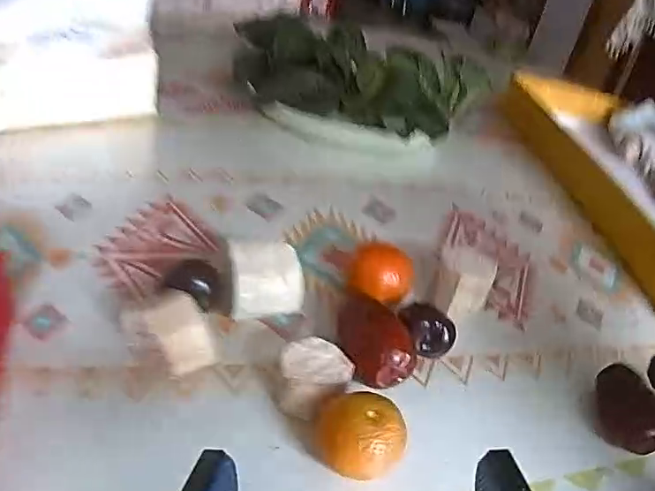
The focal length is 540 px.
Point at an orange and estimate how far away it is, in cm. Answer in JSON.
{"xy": [362, 433], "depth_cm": 18.8}
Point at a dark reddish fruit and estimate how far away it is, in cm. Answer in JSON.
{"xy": [372, 333], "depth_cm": 22.2}
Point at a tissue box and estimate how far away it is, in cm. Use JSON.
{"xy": [29, 86], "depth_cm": 29.3}
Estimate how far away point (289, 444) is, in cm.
20.9
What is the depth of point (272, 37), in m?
0.395
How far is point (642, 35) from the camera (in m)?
1.452
